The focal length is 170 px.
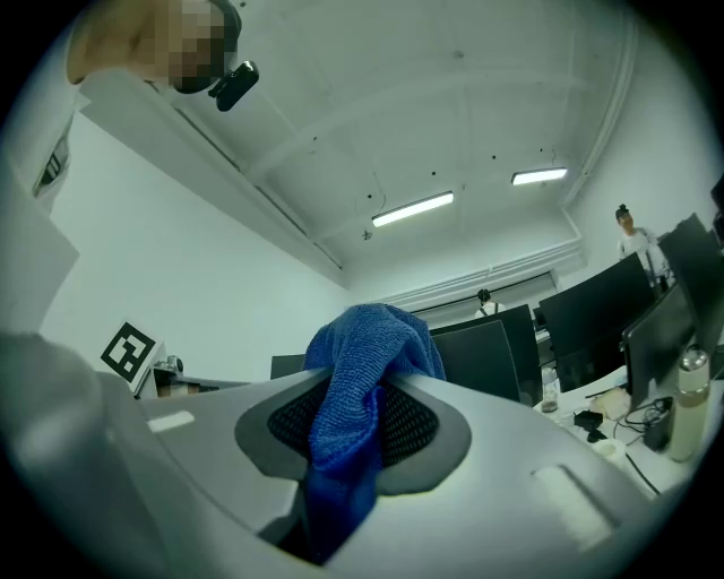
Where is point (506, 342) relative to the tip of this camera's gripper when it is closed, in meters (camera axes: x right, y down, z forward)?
(0.245, 0.043, 0.118)

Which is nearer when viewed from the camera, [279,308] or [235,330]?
[235,330]

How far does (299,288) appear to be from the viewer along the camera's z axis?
85.90 inches

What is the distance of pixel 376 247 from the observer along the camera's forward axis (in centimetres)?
365.2

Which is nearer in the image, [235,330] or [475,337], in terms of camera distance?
[475,337]

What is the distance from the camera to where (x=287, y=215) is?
8.463 ft

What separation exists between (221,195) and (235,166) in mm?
503

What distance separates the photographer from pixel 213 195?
1443 mm

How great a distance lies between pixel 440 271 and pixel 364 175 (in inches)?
85.50

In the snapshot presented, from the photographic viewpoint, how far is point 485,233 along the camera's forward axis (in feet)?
9.519

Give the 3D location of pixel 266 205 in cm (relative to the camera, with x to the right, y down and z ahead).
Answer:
(-139.0, -114.7, 217.9)

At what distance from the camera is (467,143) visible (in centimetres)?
174.7

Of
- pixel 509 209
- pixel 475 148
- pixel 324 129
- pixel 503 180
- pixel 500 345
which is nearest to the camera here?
pixel 500 345

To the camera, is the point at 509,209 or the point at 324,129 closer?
the point at 324,129

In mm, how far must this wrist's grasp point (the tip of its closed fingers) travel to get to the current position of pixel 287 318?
1940

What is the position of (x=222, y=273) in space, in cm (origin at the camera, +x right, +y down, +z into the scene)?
(-120.1, -9.2, 123.3)

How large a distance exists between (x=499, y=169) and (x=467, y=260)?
1718 mm

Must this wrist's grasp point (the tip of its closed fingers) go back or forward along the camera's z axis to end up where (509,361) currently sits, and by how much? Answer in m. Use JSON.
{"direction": "forward", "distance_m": 0.104}

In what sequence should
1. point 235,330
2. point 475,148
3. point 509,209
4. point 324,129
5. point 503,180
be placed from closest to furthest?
point 235,330, point 324,129, point 475,148, point 503,180, point 509,209

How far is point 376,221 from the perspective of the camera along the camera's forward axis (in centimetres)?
230.2

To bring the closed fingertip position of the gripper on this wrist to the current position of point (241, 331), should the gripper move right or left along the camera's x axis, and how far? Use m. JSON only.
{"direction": "left", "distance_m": 1.019}

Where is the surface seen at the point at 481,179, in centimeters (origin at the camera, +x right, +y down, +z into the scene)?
(198.2, -173.7, 223.3)

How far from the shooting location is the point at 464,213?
2808mm

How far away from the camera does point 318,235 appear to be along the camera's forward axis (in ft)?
9.679

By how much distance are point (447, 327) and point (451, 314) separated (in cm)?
303.5

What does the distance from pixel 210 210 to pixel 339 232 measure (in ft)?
7.477

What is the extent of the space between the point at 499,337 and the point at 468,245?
3.443 m
